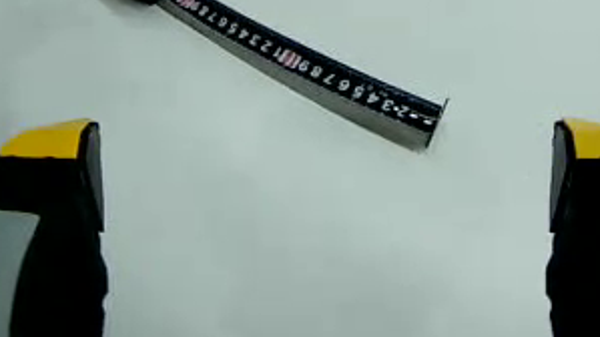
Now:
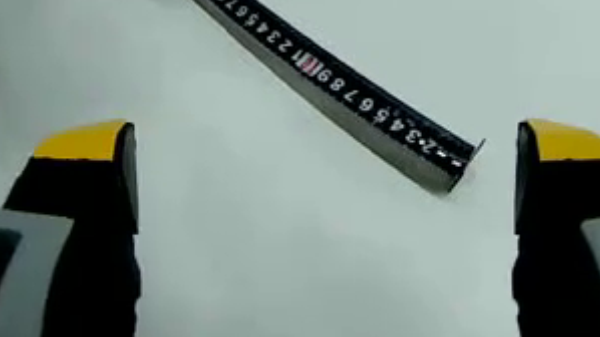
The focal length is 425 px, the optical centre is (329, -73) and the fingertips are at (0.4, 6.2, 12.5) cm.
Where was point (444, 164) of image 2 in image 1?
[417, 124]
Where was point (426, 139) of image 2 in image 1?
[399, 105]
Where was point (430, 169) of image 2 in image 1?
[406, 130]
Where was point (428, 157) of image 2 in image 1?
[403, 120]
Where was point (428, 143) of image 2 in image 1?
[401, 108]
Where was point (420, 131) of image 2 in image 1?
[393, 100]
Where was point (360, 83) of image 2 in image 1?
[335, 67]
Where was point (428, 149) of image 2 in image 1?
[402, 113]
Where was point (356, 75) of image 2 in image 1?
[331, 61]
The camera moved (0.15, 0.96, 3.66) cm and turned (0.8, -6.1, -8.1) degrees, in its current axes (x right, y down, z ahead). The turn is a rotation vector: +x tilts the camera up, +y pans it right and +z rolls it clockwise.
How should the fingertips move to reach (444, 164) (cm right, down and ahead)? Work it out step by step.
Same point in image 1: (417, 124)
Lens distortion: too large to triangulate
Depth by eye: about 17.1 cm
Right of the camera: about 5.3 cm
Down from the camera: about 11.0 cm
From the fingertips = (right, down, depth) - fingertips = (5.3, 11.0, 17.1) - (0.4, 6.2, 12.5) = (4.9, 4.8, 4.6) cm
Between the fingers? no
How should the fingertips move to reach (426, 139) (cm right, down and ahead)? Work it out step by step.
Same point in image 1: (399, 105)
Lens distortion: too large to triangulate
Depth by eye: about 18.3 cm
Right of the camera: about 4.7 cm
Down from the camera: about 10.2 cm
From the fingertips = (right, down, depth) - fingertips = (4.7, 10.2, 18.3) - (0.4, 6.2, 12.5) = (4.3, 4.0, 5.8) cm
Between the fingers? no
